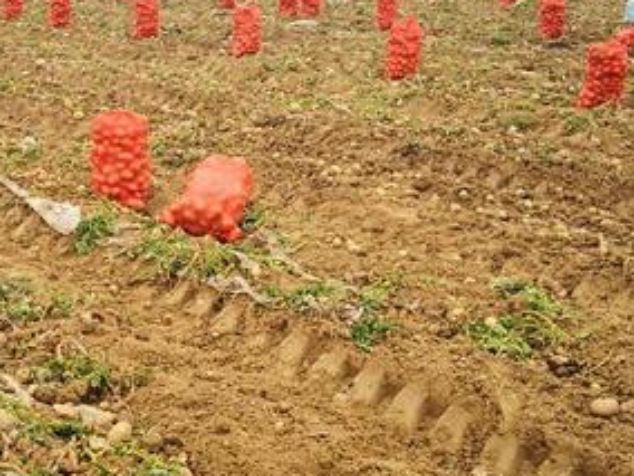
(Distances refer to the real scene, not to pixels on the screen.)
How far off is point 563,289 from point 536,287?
0.22m

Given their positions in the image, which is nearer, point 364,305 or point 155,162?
point 364,305

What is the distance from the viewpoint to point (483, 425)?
4.59 m

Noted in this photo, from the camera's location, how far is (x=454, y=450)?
14.5 ft

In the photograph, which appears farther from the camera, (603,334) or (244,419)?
(603,334)

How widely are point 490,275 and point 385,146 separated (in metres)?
2.90

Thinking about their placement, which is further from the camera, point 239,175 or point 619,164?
point 619,164

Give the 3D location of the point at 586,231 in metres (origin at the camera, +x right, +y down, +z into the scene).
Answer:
(2.24, -0.08, 7.04)

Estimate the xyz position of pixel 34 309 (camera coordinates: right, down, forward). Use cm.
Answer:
(-185, 48, 495)

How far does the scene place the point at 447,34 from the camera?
1600 cm

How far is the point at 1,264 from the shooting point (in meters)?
5.61

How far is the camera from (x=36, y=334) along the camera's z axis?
470 centimetres

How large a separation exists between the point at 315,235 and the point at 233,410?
256 cm

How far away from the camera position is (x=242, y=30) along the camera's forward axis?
43.7 feet

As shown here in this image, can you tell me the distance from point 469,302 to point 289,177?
2875mm

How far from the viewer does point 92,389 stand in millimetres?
4317

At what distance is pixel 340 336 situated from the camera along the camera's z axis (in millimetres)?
5170

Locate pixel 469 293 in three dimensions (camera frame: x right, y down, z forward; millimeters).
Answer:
(1074, 388, 5889)

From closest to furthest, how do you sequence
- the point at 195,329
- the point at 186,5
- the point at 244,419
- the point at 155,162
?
1. the point at 244,419
2. the point at 195,329
3. the point at 155,162
4. the point at 186,5

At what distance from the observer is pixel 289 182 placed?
26.2 ft

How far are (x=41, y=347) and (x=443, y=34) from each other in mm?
13058

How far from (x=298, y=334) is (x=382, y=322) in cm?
56

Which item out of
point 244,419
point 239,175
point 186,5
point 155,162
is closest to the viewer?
point 244,419
